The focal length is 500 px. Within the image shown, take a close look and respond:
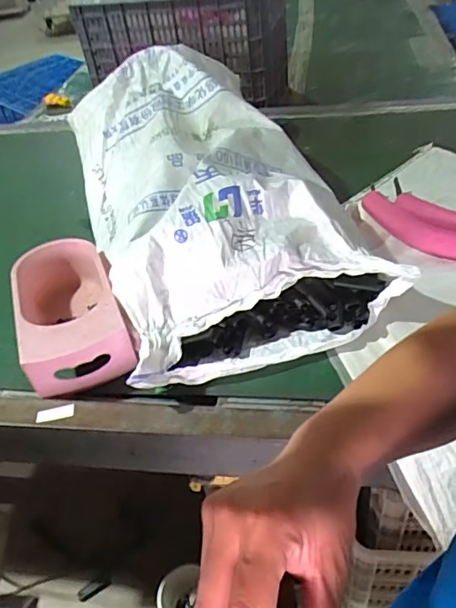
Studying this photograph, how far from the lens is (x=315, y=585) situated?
250 millimetres

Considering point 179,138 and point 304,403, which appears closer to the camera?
point 304,403

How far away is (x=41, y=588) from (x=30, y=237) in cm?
134.6

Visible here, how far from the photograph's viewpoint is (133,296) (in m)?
0.751

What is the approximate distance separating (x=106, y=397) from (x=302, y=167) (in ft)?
2.239

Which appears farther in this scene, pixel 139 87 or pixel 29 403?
pixel 139 87

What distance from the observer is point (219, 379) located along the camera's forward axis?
0.739m

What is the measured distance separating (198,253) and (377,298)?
282 millimetres

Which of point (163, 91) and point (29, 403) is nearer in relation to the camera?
point (29, 403)

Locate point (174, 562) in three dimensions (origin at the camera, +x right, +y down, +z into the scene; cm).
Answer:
(-14.1, 68.2, 133.7)

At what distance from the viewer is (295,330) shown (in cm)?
80.5

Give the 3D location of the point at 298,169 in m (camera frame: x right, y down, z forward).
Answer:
(0.157, -0.300, 1.124)

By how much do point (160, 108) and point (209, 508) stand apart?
1.033 m

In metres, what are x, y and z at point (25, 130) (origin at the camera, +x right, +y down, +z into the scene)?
(-0.684, -0.584, 1.698)

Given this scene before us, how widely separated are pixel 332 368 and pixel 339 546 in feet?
1.634

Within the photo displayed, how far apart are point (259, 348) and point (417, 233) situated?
422mm

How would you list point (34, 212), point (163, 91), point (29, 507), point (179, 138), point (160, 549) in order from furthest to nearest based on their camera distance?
1. point (34, 212)
2. point (29, 507)
3. point (160, 549)
4. point (163, 91)
5. point (179, 138)

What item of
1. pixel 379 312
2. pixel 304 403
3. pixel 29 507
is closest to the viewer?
pixel 304 403

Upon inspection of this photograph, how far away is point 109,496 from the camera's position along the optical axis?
1610 mm

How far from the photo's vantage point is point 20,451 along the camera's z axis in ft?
2.486

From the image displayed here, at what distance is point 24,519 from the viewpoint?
152.8 cm

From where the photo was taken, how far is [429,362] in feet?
1.180

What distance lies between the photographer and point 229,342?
0.781 m
